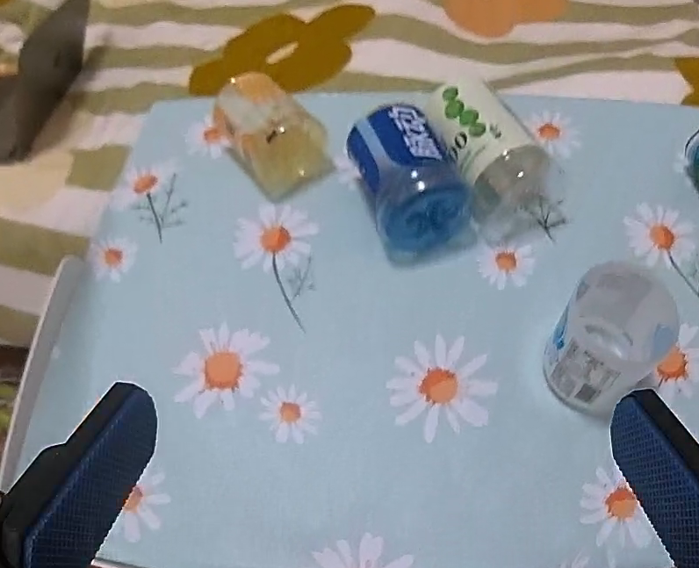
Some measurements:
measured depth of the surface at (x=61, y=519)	3 in.
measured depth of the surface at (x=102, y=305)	14 in.
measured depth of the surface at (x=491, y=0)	34 in.
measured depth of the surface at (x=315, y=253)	15 in.
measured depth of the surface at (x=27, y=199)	27 in.
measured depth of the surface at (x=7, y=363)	35 in.
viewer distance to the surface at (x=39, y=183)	28 in.
